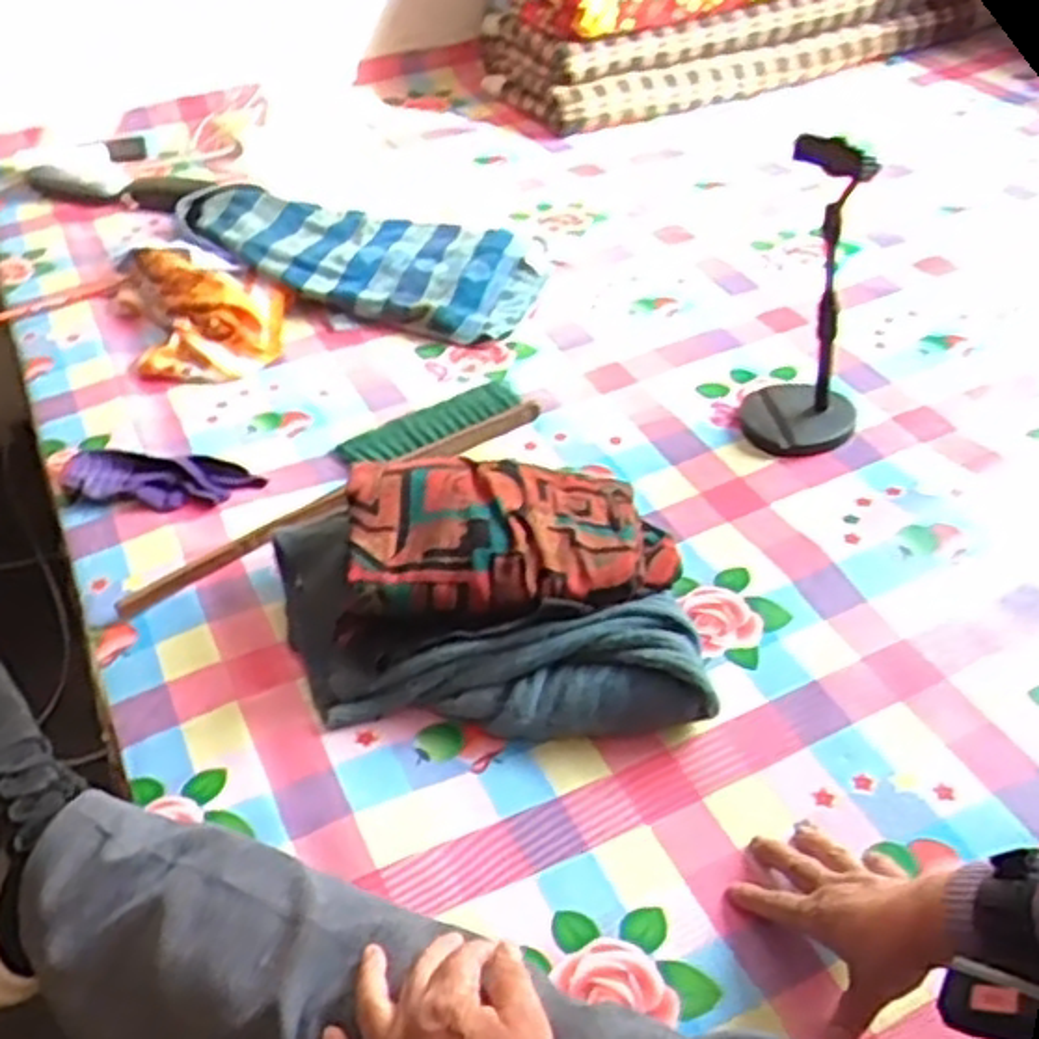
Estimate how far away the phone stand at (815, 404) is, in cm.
103.3
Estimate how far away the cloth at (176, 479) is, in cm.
108.7
